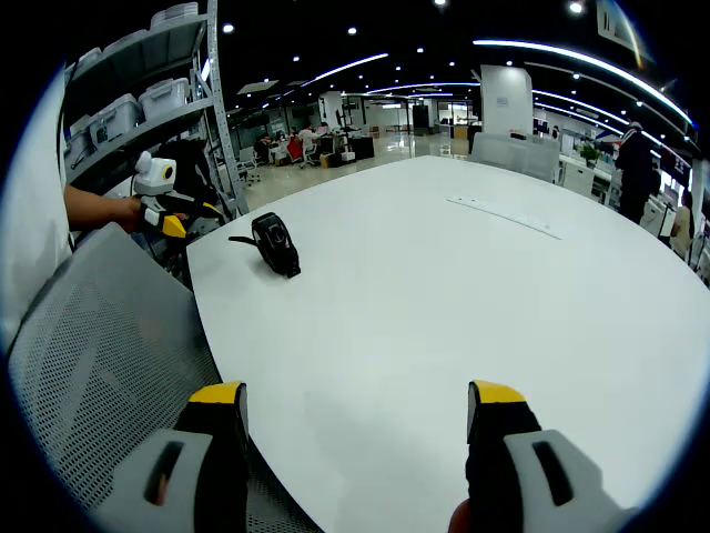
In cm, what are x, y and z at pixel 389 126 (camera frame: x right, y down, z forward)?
(83.2, -399.8, 540.8)

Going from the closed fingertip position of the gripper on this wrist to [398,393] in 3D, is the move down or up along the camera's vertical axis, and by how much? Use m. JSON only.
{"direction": "down", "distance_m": 0.046}

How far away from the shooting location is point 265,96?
4.542m

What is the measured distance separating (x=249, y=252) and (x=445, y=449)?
1.493ft

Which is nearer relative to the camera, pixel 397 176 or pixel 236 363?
pixel 236 363

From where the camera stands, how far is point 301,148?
4.741 m

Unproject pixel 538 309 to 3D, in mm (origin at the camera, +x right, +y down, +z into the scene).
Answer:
(232, 45, 237)

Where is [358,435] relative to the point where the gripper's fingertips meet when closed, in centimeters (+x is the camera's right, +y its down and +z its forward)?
(-0.4, 7.3, 3.7)

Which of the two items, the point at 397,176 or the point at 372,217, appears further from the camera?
the point at 397,176

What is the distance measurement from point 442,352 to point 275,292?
0.778ft

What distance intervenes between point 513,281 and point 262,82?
614.8 centimetres

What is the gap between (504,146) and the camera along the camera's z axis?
872 mm

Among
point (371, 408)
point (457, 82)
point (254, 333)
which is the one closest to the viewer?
point (371, 408)

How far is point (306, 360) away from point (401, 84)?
7.164 meters

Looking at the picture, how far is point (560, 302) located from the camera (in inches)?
9.29

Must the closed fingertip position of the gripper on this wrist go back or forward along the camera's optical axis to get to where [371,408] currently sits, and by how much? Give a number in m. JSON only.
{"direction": "forward", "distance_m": 0.057}

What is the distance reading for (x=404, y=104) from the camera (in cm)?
519.6

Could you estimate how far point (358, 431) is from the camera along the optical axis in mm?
166

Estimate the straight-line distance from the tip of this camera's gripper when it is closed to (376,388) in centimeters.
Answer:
8.6

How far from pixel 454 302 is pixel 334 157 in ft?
15.254

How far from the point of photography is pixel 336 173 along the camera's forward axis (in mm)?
3821

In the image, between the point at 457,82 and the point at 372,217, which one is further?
the point at 457,82

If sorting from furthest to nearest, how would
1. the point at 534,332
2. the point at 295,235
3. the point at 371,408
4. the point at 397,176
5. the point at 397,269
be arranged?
the point at 397,176, the point at 295,235, the point at 397,269, the point at 534,332, the point at 371,408

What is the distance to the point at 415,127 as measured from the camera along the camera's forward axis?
5344mm

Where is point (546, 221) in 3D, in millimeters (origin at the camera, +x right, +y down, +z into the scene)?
(450, -126, 422)

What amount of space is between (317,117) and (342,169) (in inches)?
114.66

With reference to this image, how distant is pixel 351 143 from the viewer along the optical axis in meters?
4.324
